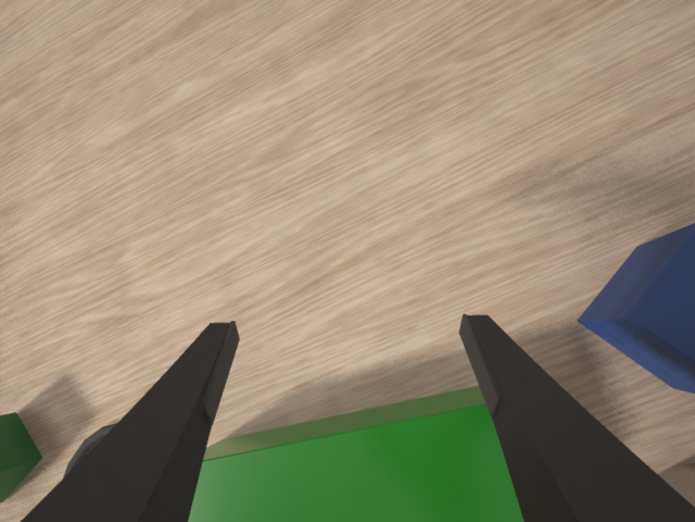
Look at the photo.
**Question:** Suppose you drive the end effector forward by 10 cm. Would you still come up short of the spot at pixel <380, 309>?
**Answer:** no

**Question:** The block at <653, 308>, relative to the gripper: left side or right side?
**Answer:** right

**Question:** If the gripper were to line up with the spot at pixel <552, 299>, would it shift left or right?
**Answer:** right

